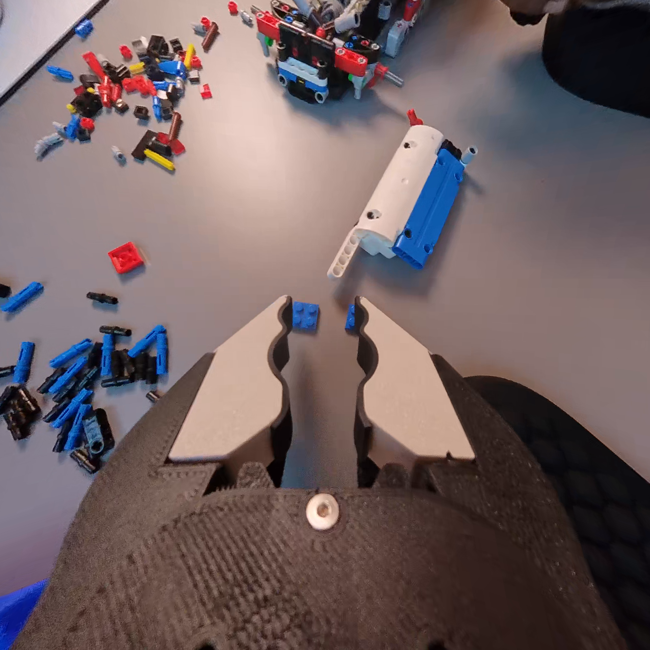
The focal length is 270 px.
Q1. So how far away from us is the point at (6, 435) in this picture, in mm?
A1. The point at (6, 435) sits about 152 mm away.

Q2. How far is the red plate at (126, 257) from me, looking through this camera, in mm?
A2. The depth is 176 mm.

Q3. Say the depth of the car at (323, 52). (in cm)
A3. It's 18.3 cm away.

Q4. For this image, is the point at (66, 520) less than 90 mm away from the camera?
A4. no

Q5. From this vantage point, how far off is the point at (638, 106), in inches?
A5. 8.3 in.

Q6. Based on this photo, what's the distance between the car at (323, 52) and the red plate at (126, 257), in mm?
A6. They're about 189 mm apart.

